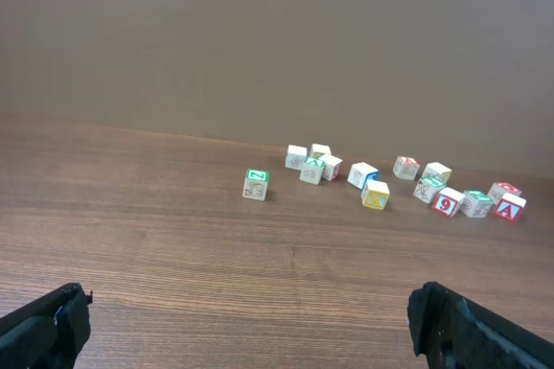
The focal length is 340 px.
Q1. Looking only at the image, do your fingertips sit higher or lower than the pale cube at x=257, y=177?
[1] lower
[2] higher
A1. [1] lower

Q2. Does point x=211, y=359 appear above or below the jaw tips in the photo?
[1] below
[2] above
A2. [1] below

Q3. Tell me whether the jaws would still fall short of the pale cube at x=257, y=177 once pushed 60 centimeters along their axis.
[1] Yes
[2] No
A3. [2] No

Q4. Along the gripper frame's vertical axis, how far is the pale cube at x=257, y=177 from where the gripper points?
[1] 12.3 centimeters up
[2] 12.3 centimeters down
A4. [2] 12.3 centimeters down

